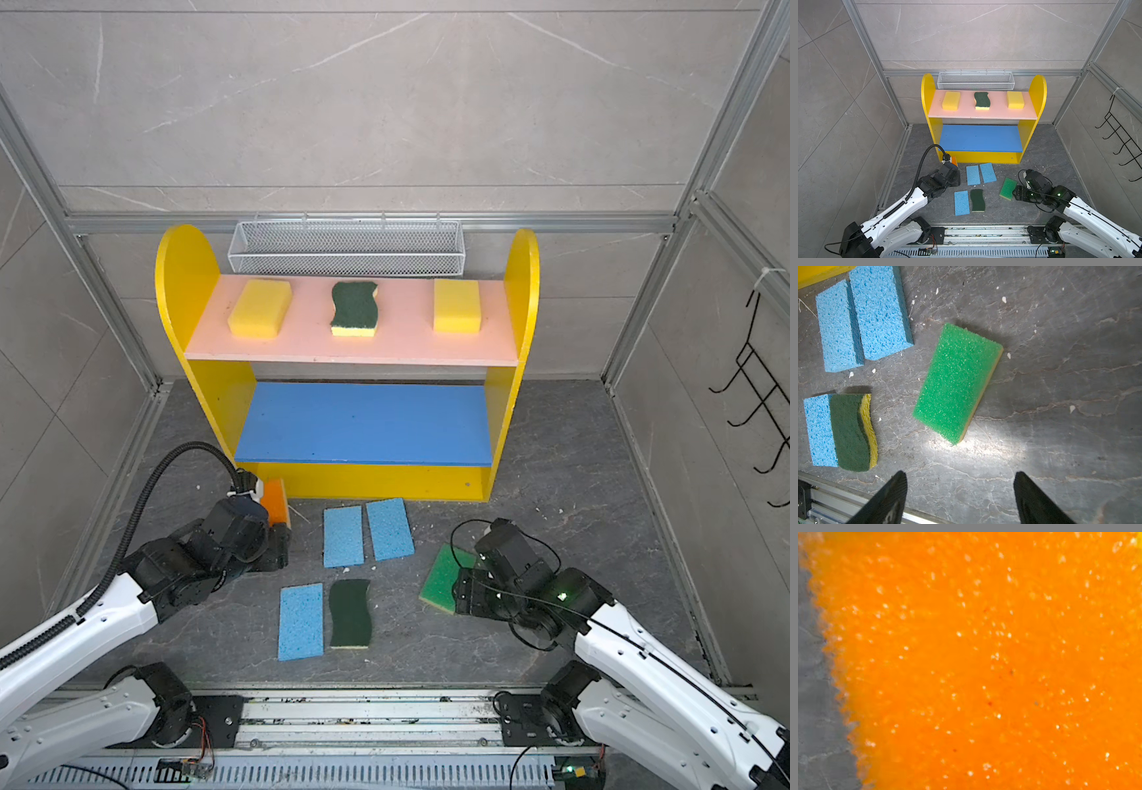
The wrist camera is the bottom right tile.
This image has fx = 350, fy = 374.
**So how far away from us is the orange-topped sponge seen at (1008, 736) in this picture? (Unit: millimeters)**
Depth: 73 millimeters.

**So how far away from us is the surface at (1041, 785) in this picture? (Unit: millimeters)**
Depth: 71 millimeters.

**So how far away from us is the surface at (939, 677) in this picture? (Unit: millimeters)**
Depth: 77 millimeters.

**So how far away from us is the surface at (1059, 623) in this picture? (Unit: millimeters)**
Depth: 73 millimeters.

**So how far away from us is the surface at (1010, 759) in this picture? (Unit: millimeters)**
Depth: 73 millimeters.

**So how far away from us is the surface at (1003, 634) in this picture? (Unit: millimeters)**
Depth: 75 millimeters.

